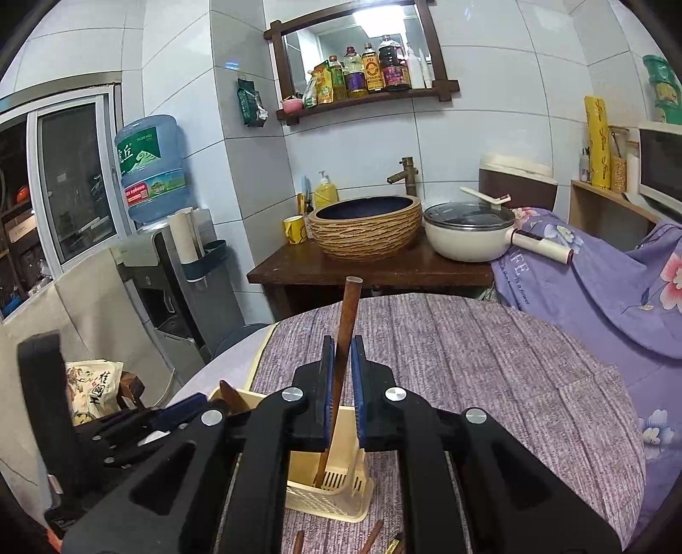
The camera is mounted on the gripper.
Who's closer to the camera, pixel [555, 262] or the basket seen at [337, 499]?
The basket seen at [337, 499].
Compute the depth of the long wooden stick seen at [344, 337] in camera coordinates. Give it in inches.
4.8 inches.
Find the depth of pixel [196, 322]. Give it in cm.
85.3 centimetres.
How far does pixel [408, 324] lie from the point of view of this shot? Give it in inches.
19.4 inches.
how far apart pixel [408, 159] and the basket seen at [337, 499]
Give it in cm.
99.7 centimetres.
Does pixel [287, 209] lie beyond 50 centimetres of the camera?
Yes.
